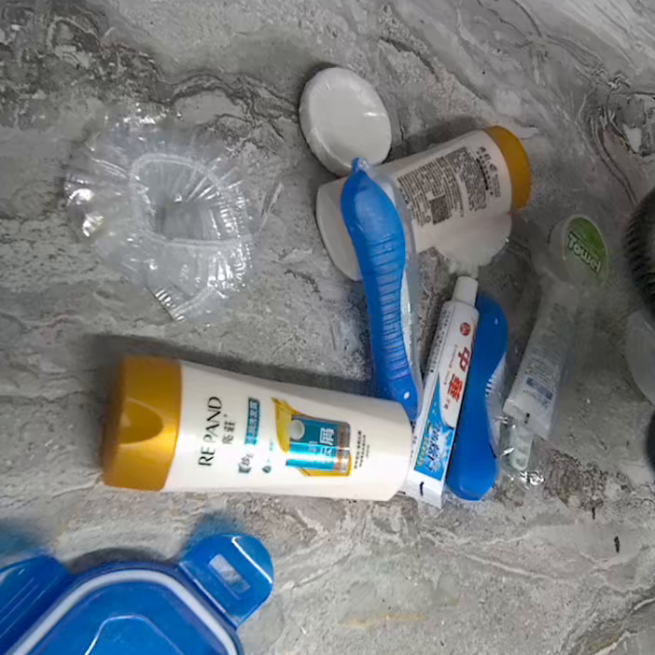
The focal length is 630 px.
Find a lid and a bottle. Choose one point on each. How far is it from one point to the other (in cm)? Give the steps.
Lid: pixel (342, 113), depth ≈ 28.3 cm
Bottle: pixel (200, 428), depth ≈ 21.4 cm
Offset in the image plane ≈ 13.7 cm
Depth offset = 28.3 − 21.4 = 6.9 cm
Straight-line distance = √(offset in the image plane² + depth offset²) = √(13.7² + 6.9²) = 15.3 cm
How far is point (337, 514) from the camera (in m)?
0.27
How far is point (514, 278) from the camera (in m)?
0.35
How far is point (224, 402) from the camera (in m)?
0.22
